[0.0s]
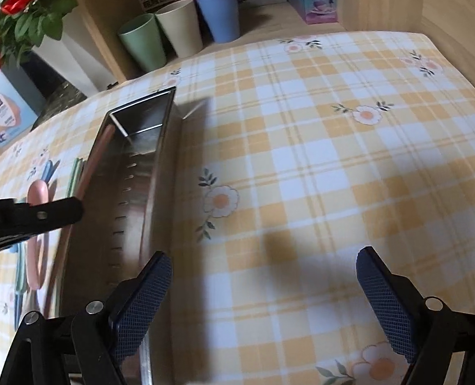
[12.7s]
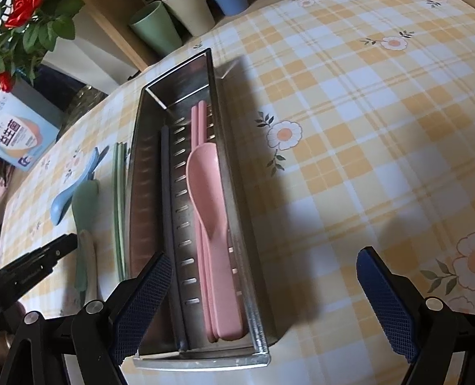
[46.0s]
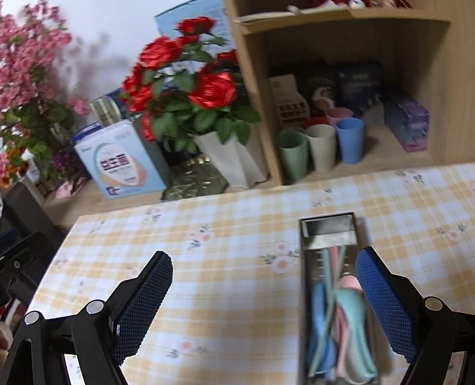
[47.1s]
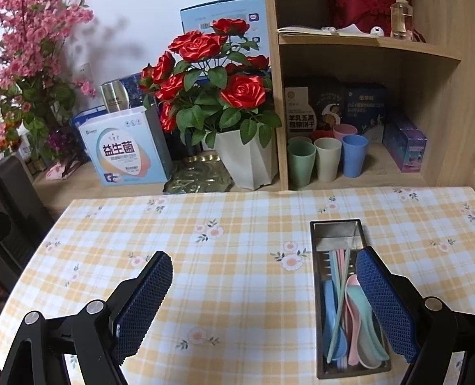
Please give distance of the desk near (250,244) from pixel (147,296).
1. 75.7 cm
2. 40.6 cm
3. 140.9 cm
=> 2. 40.6 cm
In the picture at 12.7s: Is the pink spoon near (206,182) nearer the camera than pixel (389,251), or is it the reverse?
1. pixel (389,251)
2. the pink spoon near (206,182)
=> 1. pixel (389,251)
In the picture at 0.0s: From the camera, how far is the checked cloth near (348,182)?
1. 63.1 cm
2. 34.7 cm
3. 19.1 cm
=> 3. 19.1 cm
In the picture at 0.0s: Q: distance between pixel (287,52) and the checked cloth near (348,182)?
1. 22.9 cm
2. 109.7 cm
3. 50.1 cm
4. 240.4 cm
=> 1. 22.9 cm
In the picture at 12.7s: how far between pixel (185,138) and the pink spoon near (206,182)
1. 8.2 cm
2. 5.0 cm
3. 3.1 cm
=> 1. 8.2 cm
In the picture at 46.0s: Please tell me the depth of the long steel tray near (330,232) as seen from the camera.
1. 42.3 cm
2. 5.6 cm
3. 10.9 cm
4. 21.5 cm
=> 1. 42.3 cm
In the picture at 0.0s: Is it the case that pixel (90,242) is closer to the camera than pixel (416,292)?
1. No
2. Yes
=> 1. No
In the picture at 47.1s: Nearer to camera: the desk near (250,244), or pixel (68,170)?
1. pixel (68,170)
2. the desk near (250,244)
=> 2. the desk near (250,244)
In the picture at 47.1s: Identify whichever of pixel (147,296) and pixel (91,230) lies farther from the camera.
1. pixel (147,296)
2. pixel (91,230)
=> 2. pixel (91,230)
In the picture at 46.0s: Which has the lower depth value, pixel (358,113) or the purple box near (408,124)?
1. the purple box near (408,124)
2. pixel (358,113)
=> 1. the purple box near (408,124)
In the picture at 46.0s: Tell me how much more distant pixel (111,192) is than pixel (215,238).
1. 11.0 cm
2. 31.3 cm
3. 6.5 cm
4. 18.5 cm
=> 2. 31.3 cm
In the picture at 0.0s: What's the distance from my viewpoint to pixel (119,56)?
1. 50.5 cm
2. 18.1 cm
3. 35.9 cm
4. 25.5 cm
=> 3. 35.9 cm
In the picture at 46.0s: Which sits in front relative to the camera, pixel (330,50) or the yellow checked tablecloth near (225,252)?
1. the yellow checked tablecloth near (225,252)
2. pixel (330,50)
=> 1. the yellow checked tablecloth near (225,252)
